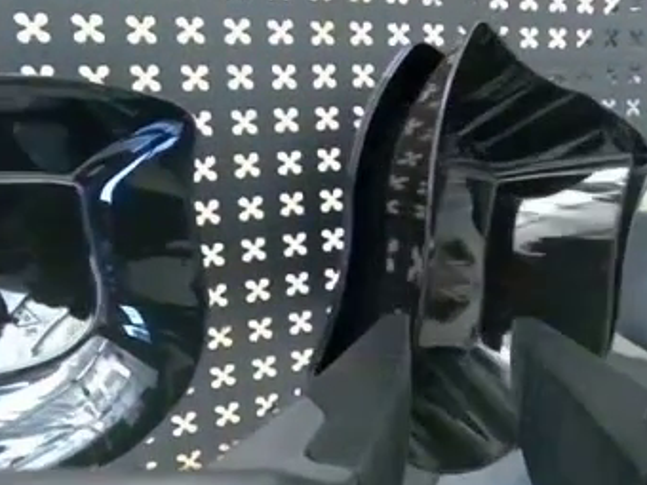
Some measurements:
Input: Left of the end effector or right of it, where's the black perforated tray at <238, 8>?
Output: left
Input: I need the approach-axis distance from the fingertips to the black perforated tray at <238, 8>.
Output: about 7.1 centimetres
